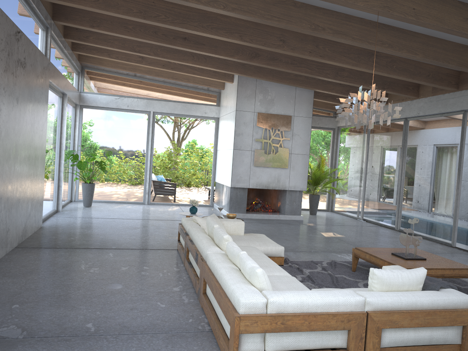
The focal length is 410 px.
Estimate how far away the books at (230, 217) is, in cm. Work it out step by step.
Edge pixels: (220, 215), (236, 216)
Actual size ≈ 28.4 cm
Size in the image = √((236 - 220)² + (216 - 215)²) = 16 px
Distance from the camera = focal length · actual size / size in the image = 410 · 28.4 / 16 = 727.8 cm
